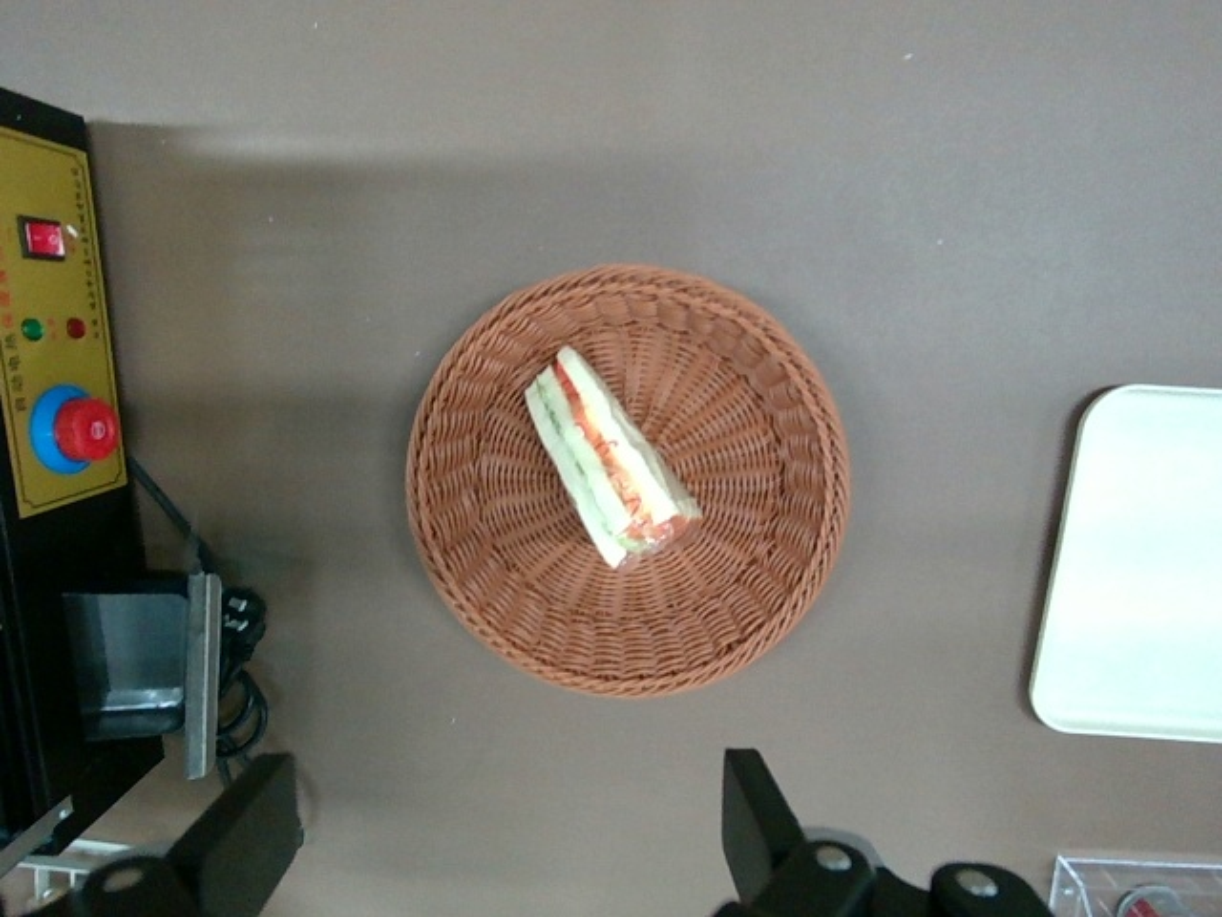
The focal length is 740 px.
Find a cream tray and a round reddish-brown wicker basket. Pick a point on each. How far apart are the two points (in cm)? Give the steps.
Cream tray: at (1146, 572), depth ~ 54.0 cm
Round reddish-brown wicker basket: at (459, 518), depth ~ 52.8 cm
Gap across the image ~ 50.3 cm
Depth gap = 54.0 - 52.8 = 1.2 cm
Total distance = sqrt(gap across the image**2 + depth gap**2) = sqrt(50.3**2 + 1.2**2) = 50.3 cm
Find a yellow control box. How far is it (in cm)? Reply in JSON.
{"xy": [60, 342], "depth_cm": 48.0}
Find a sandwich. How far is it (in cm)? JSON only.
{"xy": [611, 459], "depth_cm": 44.2}
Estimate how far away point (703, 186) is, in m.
0.503
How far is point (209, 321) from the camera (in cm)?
53.6
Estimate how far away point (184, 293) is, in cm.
53.3
